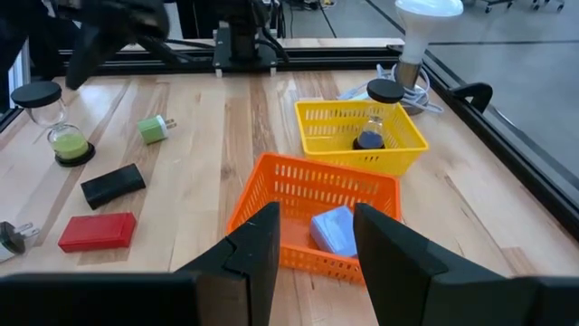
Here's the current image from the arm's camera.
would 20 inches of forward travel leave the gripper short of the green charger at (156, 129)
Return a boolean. False
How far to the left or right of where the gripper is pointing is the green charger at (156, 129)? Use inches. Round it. About 8 inches to the left, I think.
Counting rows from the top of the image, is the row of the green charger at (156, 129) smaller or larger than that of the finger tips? The row number is smaller for the green charger at (156, 129).
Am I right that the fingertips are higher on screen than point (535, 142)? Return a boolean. False.
